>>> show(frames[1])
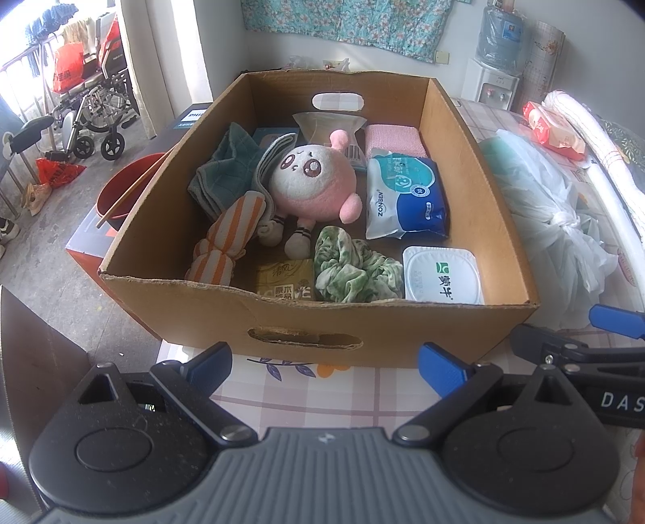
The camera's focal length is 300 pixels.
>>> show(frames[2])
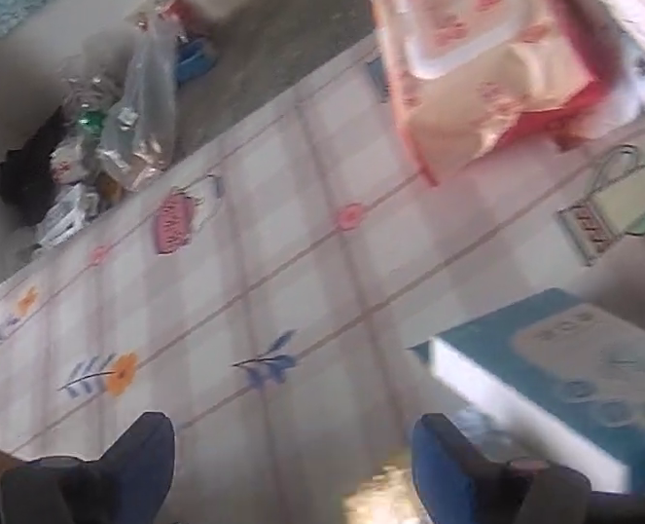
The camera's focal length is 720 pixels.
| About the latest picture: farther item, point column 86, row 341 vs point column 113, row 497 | Point column 86, row 341 |
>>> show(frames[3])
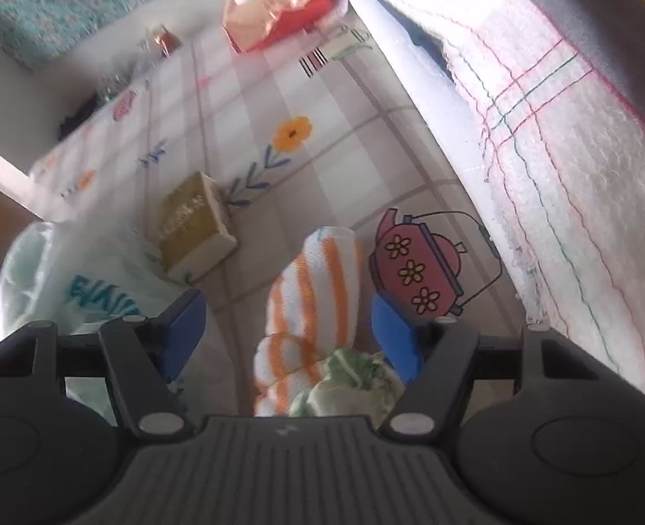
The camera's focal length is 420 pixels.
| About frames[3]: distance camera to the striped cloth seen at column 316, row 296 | 22.5 cm |
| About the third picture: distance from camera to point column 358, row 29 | 33.7 cm |
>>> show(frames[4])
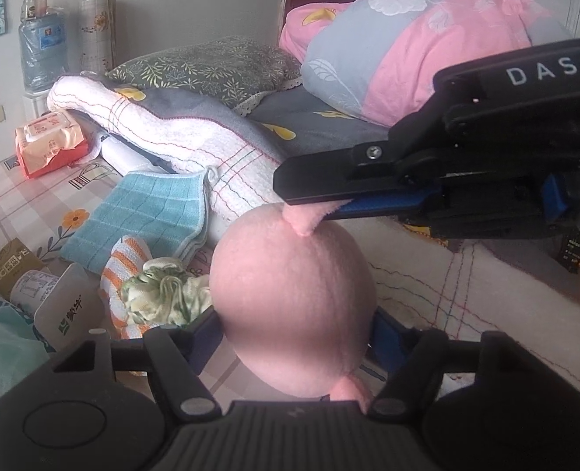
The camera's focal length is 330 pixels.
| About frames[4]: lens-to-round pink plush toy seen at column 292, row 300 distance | 12.9 cm |
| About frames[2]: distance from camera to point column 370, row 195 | 50.2 cm |
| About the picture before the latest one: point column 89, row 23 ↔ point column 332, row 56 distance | 177.9 cm |
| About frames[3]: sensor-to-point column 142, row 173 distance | 46.2 cm |
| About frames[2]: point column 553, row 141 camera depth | 40.0 cm |
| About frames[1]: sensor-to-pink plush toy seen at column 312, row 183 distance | 27.9 cm |
